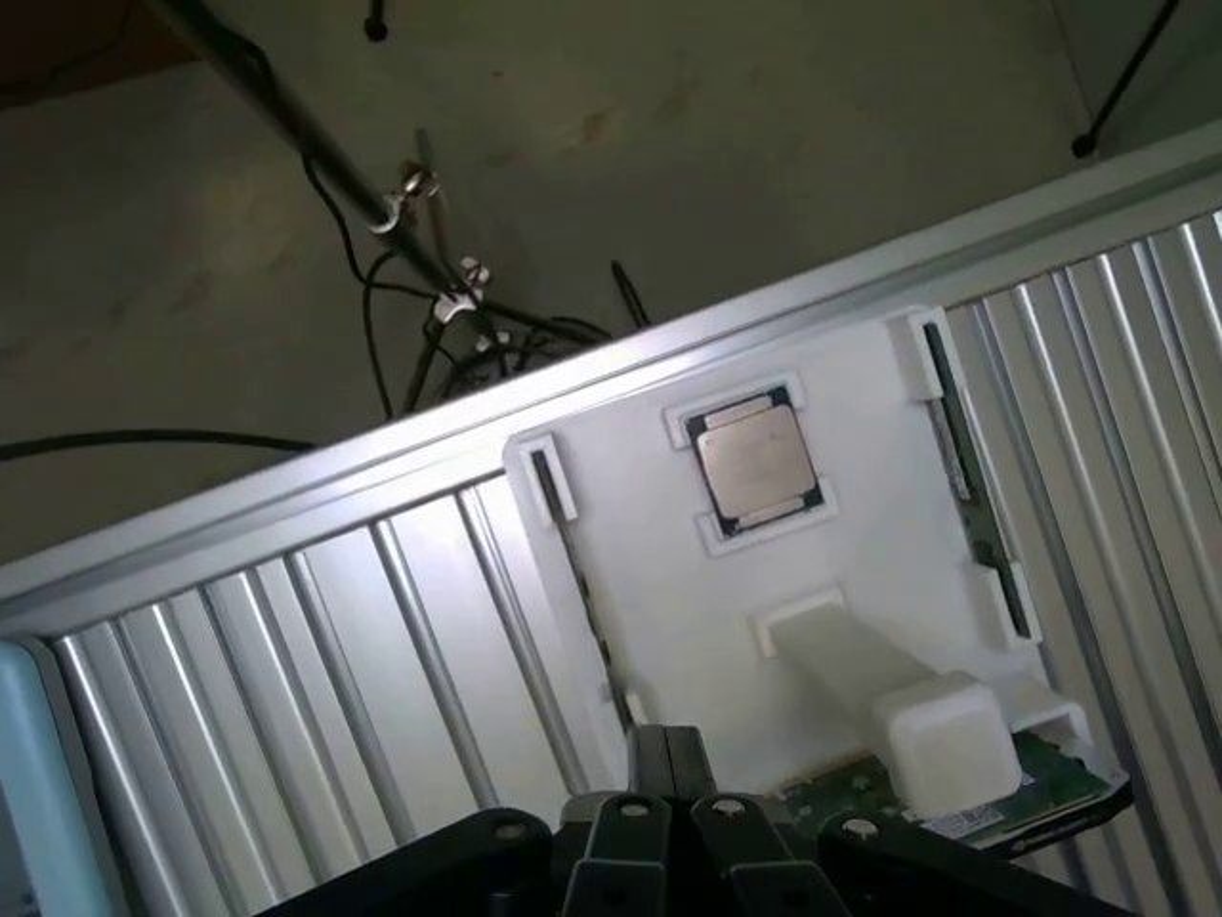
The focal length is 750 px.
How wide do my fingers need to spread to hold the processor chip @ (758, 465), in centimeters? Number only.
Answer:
4.4
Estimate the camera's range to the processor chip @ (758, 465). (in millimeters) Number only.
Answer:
307
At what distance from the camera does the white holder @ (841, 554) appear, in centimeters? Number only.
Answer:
32.2
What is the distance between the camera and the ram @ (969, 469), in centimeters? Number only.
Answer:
30.5
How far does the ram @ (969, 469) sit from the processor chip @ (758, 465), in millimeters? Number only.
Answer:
86
